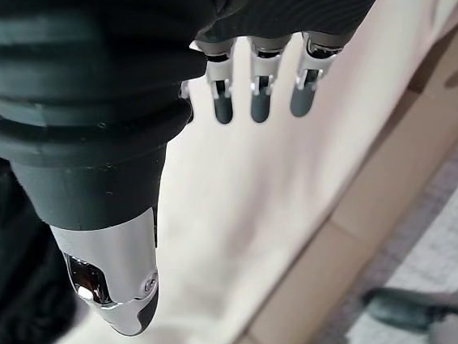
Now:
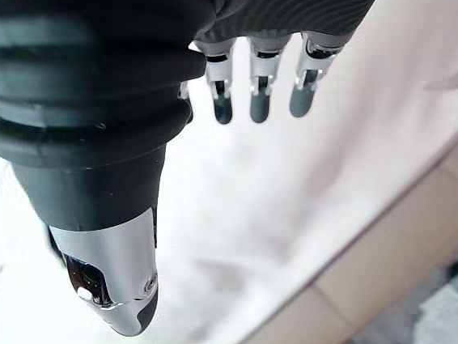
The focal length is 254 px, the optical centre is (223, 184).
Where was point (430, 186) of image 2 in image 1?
[325, 236]
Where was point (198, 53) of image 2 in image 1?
on the gripper
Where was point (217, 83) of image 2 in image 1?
on the gripper
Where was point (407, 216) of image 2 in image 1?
[312, 262]
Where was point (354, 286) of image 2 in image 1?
[280, 328]
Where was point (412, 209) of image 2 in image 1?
[315, 256]
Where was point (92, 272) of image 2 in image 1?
on the gripper
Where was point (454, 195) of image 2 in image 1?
[343, 243]
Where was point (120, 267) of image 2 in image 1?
on the gripper
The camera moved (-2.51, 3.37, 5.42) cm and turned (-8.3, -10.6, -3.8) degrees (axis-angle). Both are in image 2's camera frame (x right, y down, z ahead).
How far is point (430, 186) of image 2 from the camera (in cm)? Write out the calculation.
In image 1: (325, 236)
Lens distortion: small
With the camera's turn undone = (325, 236) rotated by (8.3, 10.6, 3.8) degrees = (379, 210)
Disparity in x = 379 − 430 = -51 px
Pixels from centre = 379 − 223 = 156 px
Depth = (focal length × move right − pixels from centre × move ahead) ÷ disparity = (254 × (-2.51) − 156 × 5.42) ÷ (-51) = (-637.54 − 845.52) ÷ (-51) = -1483.06 ÷ (-51) = 29.1 cm
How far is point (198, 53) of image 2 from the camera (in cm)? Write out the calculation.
In image 1: it moves with the camera, so can't triangulate
Estimated depth ≈ 6.6 cm
